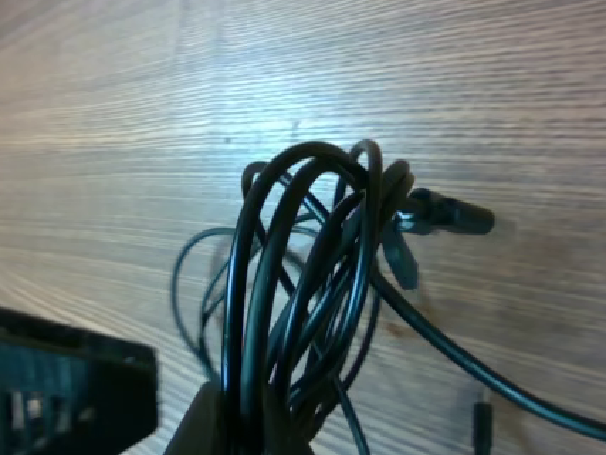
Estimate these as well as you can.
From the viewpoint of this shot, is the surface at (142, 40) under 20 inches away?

yes

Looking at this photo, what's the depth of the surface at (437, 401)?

Its depth is about 7.9 inches.

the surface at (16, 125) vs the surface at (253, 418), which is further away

The surface at (16, 125) is the more distant one.

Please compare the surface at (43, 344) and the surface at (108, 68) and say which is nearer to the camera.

That's the surface at (43, 344).

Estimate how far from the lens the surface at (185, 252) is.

11.3 inches.

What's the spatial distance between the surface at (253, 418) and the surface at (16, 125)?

Around 17.9 inches, point to point.

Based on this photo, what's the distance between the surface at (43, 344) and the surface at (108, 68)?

Roughly 12.1 inches in a straight line.

